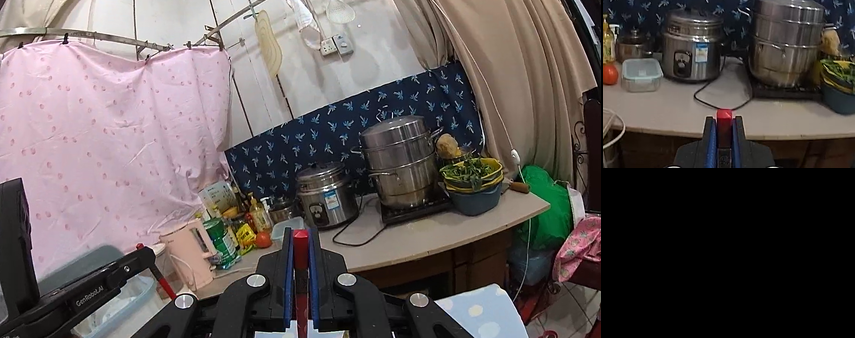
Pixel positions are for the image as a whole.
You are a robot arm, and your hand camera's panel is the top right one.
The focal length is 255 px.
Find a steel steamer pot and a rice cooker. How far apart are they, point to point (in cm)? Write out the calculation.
Steel steamer pot: pixel (786, 47), depth ≈ 86.4 cm
Rice cooker: pixel (692, 51), depth ≈ 94.0 cm
Difference in the image plane ≈ 33.3 cm
Depth difference = 94.0 - 86.4 = 7.6 cm
Distance = √(difference in the image plane² + depth difference²) = √(33.3² + 7.6²) = 34.2 cm
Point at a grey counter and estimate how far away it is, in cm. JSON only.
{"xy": [806, 120], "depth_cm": 80.6}
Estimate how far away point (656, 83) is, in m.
0.896
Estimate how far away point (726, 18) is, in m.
1.212
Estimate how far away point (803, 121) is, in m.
0.797
